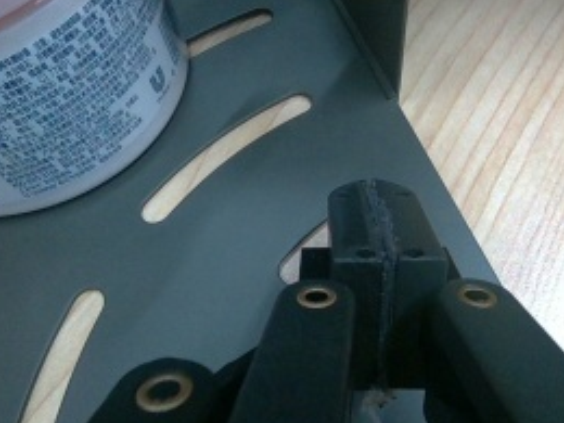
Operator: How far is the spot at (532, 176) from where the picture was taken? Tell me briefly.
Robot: The depth is 11.5 cm.
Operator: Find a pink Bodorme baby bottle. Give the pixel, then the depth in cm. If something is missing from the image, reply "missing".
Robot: missing
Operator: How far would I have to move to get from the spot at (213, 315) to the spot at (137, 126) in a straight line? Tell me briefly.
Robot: ~5.4 cm
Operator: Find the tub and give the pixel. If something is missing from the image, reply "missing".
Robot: (18, 87)
